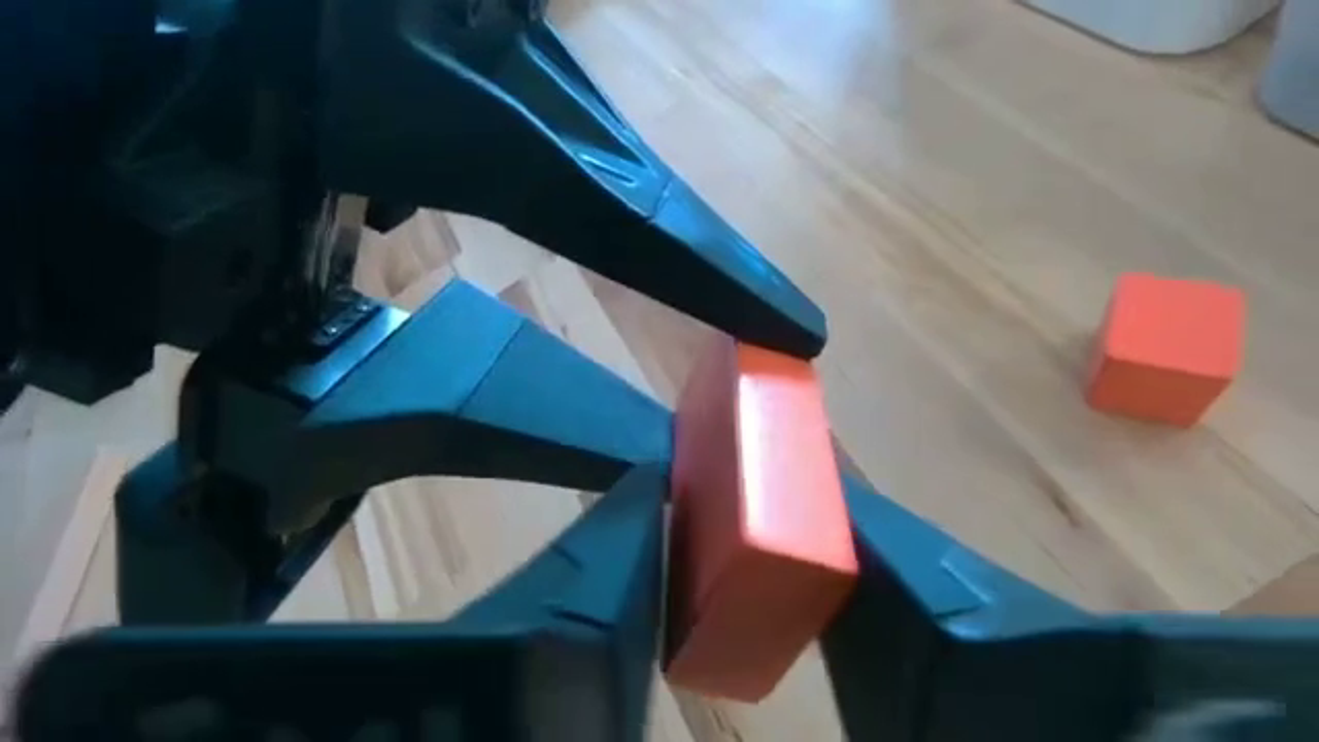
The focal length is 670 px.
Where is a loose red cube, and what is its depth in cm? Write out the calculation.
Position in the image: (1167, 353)
Edges: (1155, 421), (1180, 280)
Size in pixels = √((1180 - 1155)² + (421 - 280)²) = 143 px
Physical size ≈ 4.1 cm
Distance = focal length · physical size / size in pixels = 670 · 4.1 / 143 = 19.2 cm
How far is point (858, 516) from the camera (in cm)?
8.3
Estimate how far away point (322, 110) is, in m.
0.093
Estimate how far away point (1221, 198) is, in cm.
22.5
